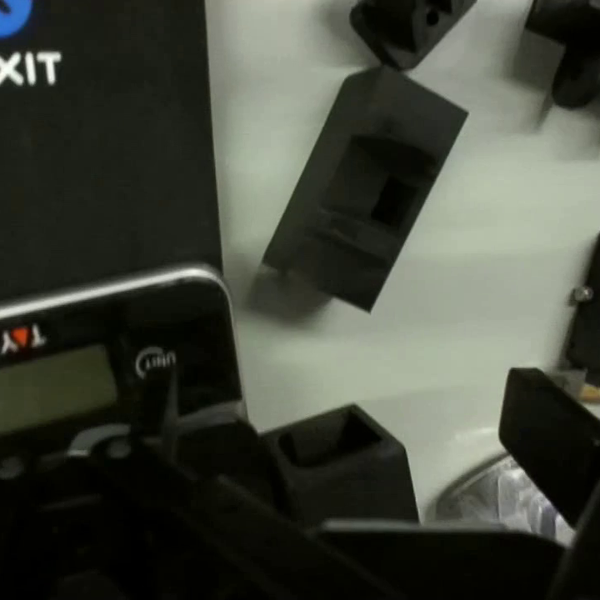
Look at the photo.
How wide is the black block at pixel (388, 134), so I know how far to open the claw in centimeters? About 4.3 centimeters.
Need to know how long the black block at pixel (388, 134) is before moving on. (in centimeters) About 7.4 centimeters.
